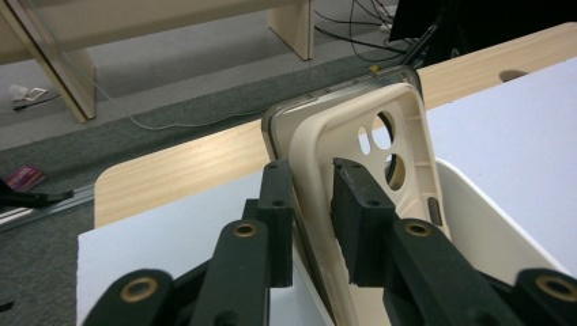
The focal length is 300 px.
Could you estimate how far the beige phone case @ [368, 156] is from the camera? about 11.9 cm
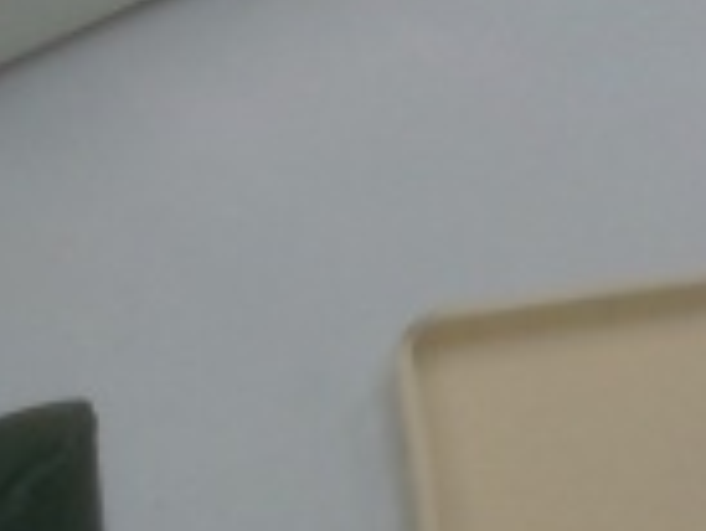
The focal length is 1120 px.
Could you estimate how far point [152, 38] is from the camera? about 37.6 cm
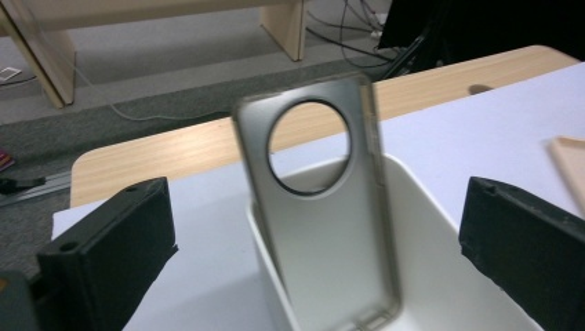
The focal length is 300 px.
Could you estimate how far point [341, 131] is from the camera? about 37.5 cm
